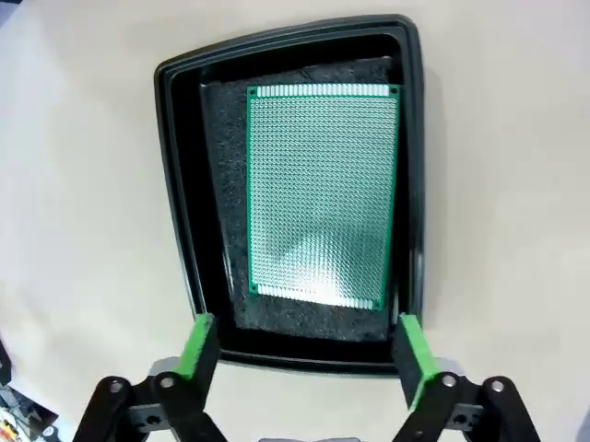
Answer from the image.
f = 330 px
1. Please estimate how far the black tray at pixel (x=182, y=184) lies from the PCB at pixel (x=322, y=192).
8 cm
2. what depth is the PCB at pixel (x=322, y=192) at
18 cm
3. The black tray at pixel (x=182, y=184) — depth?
18 cm
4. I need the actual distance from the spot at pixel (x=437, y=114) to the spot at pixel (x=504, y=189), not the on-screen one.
6 cm
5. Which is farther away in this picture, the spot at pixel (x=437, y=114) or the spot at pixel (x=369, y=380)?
the spot at pixel (x=369, y=380)
